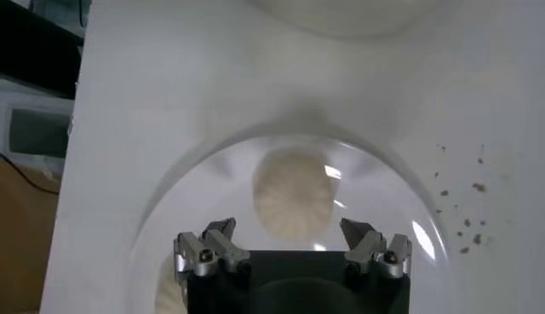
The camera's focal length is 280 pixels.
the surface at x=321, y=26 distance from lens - 313mm.
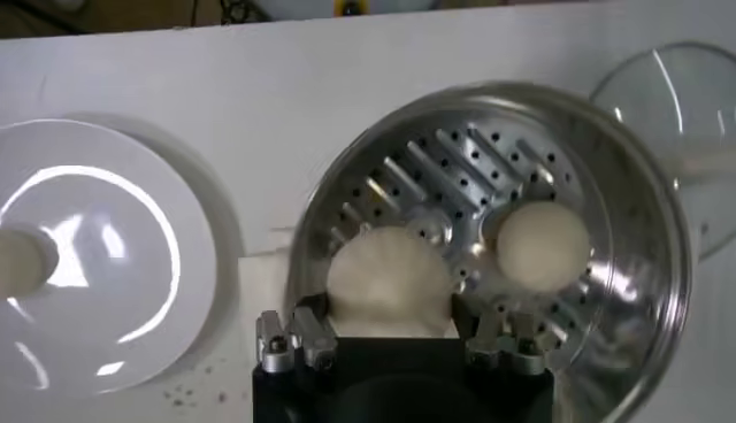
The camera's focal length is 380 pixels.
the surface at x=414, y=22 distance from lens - 450mm.
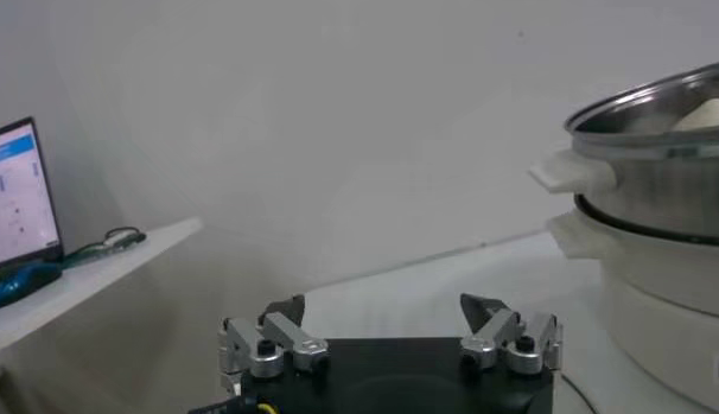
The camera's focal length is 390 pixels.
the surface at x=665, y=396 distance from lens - 310mm.
